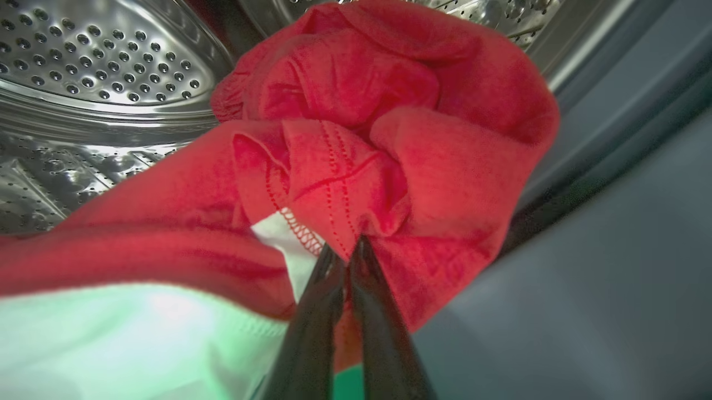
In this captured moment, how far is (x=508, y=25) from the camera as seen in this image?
1.012ft

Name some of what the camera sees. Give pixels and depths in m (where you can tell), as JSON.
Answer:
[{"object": "white panel", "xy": [112, 333]}, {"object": "clothes", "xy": [389, 111]}, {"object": "rubber ring", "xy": [612, 111]}, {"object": "steel drum", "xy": [100, 55], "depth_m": 0.246}]

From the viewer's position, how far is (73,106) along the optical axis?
26.1cm

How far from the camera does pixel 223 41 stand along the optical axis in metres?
0.273

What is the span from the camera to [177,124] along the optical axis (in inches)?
12.22

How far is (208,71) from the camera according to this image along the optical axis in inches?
11.39
